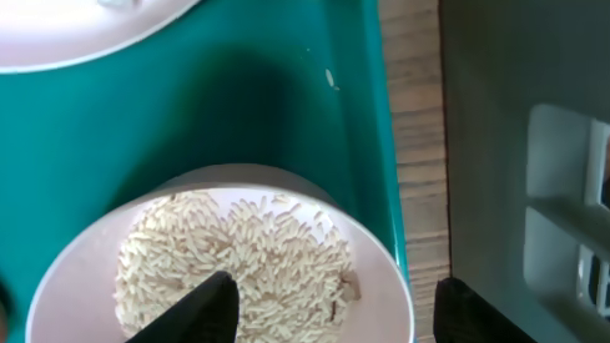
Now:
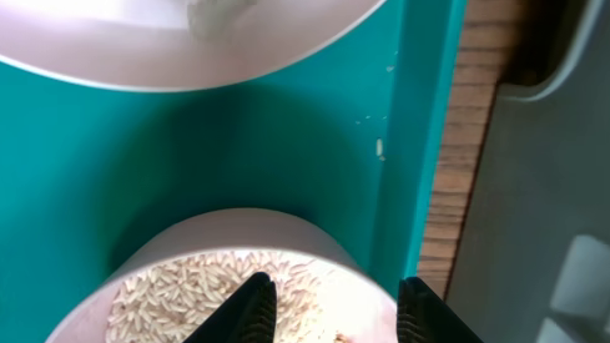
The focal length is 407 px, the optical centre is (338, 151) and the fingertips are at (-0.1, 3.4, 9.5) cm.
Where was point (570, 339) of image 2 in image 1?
[555, 225]
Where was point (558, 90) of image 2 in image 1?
out of view
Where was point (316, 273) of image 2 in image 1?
[303, 218]
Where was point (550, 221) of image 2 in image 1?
[509, 103]
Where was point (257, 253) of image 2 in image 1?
[238, 210]
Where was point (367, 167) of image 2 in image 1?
[324, 97]
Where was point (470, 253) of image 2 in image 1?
[458, 168]
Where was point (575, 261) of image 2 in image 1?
[537, 134]
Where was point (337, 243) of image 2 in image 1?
[318, 187]
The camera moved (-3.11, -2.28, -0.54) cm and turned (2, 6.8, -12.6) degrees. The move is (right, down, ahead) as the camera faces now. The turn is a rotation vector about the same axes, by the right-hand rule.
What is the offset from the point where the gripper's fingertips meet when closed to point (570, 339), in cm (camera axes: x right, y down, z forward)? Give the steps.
Match in image 1: (555, 225)
Lens distortion: small
With the camera's turn undone = (555, 225) rotated by (-2, -6.8, 12.6) degrees = (477, 274)
Shift in x = 477 - 570 = -93 px
Pixels from centre = 477 - 338 = 139 px
Depth = (focal length * move right - pixels from centre * move ahead) / shift = (407 * (-3.11) - 139 * (-0.54)) / (-93) = (-1265.77 - (-75.06)) / (-93) = -1190.71 / (-93) = 12.8 cm
Right of the camera = (x - centre x) * depth / focal length = (570 - 338) * 12.8 / 407 = 7.3 cm
Down from the camera = (y - centre y) * depth / focal length = (339 - 151) * 12.8 / 407 = 5.9 cm
Offset = (right, down, depth) - fingertips = (7.3, 5.9, 12.8) - (-0.1, 3.4, 9.5) = (7.4, 2.5, 3.3) cm
If I closed now, would that point be between the fingertips? no
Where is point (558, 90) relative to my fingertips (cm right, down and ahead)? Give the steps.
Match in image 1: out of view, so can't triangulate
Depth ~ 13.0 cm
Right of the camera = (x - centre x) * depth / focal length = (558 - 338) * 13.0 / 407 = 7.0 cm
Down from the camera = (y - centre y) * depth / focal length = (90 - 151) * 13.0 / 407 = -1.9 cm
Offset = (right, down, depth) - fingertips = (7.0, -1.9, 13.0) - (-0.1, 3.4, 9.5) = (7.1, -5.3, 3.5) cm
If I closed now, would that point be between the fingertips? no
